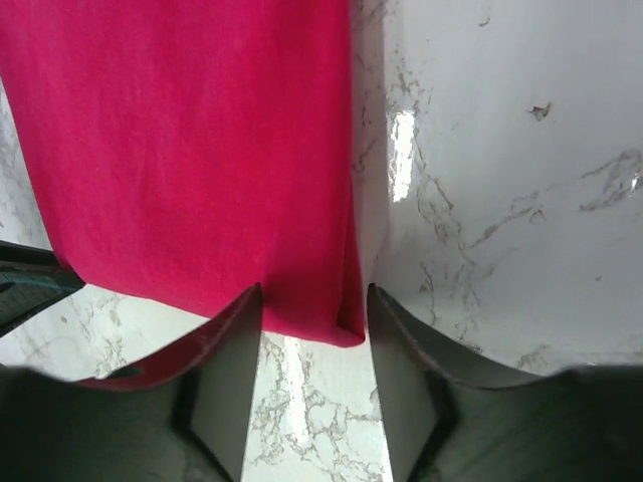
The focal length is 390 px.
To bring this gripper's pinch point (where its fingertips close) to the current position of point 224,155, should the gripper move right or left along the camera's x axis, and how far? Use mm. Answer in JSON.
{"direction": "left", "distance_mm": 34}

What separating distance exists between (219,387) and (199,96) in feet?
0.35

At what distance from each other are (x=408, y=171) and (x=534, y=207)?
1.55 inches

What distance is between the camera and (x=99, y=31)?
6.51 inches

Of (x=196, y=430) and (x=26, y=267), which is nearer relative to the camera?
(x=196, y=430)

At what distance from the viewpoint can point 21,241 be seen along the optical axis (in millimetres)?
332

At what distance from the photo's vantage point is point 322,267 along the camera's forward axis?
13.6cm

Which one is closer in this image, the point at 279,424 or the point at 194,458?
the point at 194,458

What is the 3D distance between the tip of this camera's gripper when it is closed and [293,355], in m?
0.05

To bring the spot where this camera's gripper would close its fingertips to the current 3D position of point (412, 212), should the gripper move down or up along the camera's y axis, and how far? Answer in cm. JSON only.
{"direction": "up", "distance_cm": 3.1}

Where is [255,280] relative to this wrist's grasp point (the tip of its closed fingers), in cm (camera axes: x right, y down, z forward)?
(-2.4, -0.5, 0.7)

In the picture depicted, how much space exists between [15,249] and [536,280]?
0.962ft

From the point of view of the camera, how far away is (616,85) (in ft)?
0.31

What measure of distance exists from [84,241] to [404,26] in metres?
0.20

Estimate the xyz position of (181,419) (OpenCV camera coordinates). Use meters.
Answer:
(-0.022, 0.029, 0.063)

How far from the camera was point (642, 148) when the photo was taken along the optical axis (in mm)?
95

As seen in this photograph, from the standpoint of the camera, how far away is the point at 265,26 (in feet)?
0.39

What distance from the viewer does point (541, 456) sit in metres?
0.04

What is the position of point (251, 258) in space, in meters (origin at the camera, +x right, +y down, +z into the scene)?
(-0.027, 0.007, 0.155)

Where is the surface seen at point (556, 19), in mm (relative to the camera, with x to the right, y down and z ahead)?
(59, -55, 96)

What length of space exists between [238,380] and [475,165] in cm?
9.2

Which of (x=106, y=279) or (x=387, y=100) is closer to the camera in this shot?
(x=387, y=100)

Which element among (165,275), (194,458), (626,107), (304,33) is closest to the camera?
(194,458)

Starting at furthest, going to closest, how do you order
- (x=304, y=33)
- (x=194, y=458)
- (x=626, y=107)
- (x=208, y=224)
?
(x=208, y=224), (x=304, y=33), (x=626, y=107), (x=194, y=458)

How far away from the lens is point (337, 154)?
0.406ft

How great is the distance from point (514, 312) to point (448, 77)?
7.6 cm

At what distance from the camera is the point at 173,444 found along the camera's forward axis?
61 mm
